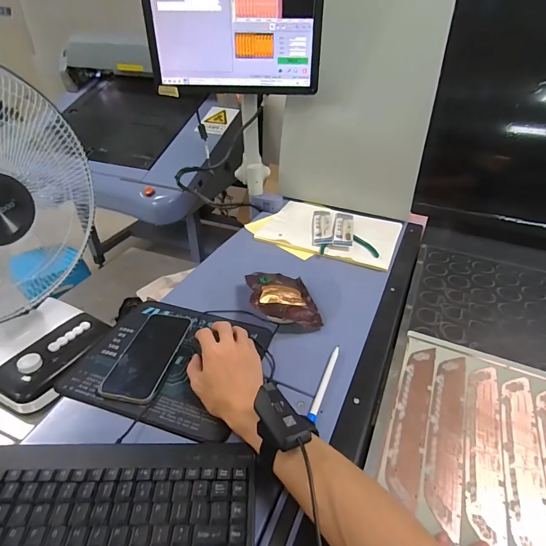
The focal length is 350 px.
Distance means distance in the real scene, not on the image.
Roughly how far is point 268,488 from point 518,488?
10.71 inches

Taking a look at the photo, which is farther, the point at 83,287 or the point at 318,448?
the point at 83,287

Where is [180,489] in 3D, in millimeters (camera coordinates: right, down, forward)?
(-93, 218, 349)

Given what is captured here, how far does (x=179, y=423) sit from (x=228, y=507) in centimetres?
12.6

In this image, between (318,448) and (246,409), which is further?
(246,409)

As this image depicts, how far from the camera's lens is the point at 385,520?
27.4cm

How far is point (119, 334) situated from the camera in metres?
0.55

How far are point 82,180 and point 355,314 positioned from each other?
0.65 metres

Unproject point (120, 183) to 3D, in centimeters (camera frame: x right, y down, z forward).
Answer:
(-63.5, -37.4, 145.0)

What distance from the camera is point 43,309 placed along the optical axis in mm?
895

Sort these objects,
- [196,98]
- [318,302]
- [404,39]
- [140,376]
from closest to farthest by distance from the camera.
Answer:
1. [140,376]
2. [318,302]
3. [404,39]
4. [196,98]

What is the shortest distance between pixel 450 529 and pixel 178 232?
7.688 feet

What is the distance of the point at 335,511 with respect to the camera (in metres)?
0.29

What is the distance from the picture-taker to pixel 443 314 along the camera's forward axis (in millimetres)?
611

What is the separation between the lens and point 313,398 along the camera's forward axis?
466 millimetres

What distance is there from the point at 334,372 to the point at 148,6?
804 millimetres

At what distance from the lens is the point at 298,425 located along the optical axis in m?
0.34

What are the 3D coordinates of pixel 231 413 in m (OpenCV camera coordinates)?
(-0.050, 0.166, 0.411)

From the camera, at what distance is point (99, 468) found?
362 mm

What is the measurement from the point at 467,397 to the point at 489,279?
1.058ft

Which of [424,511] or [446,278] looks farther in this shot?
[446,278]

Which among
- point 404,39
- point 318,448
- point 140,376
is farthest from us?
point 404,39

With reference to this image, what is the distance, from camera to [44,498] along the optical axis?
340 mm
